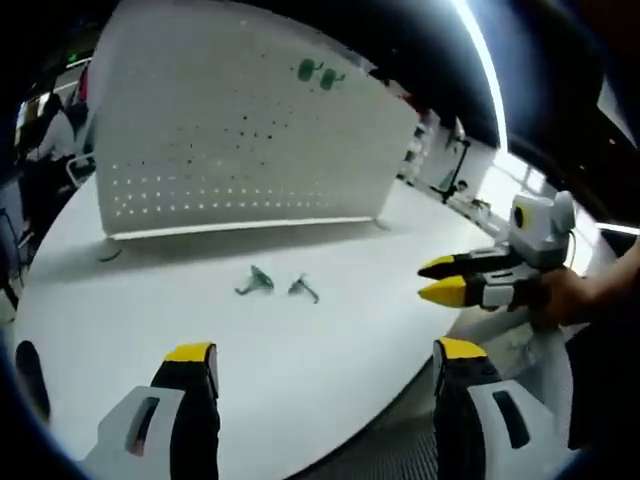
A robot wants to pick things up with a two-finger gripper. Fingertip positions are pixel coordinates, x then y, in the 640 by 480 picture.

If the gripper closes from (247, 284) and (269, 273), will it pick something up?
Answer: Yes

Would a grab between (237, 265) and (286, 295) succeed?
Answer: Yes

